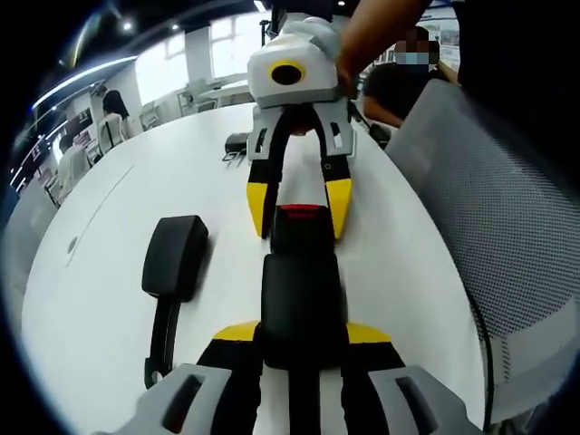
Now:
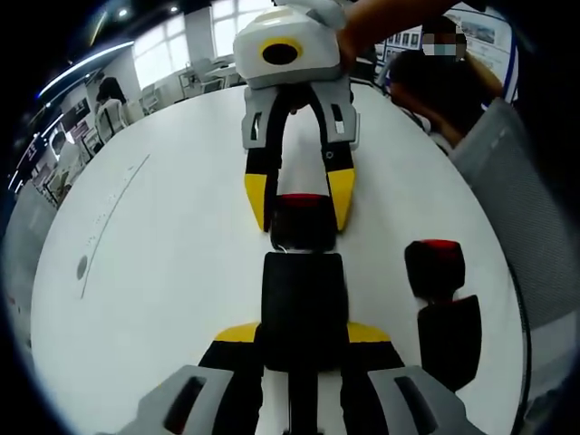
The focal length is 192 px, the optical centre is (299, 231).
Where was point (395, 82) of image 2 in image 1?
[368, 95]
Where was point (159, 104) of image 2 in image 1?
[157, 122]
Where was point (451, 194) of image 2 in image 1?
[368, 179]
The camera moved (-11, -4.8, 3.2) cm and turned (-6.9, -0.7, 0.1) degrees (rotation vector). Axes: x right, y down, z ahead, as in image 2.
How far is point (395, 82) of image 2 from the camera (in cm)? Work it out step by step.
Same point in image 1: (368, 95)
Lens distortion: too large to triangulate
Depth by eye ≈ 62.3 cm
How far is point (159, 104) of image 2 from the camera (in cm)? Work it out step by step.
Same point in image 1: (157, 122)
Lens distortion: too large to triangulate
Depth by eye ≈ 235.2 cm
